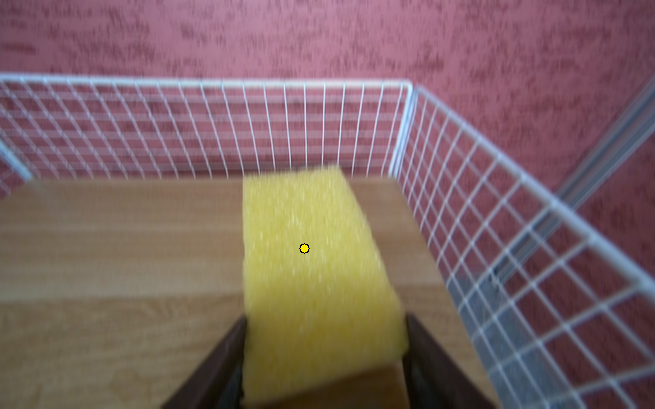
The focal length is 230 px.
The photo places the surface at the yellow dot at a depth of 105 mm.
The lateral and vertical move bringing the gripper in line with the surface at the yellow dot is 7 mm to the left and 22 mm up.
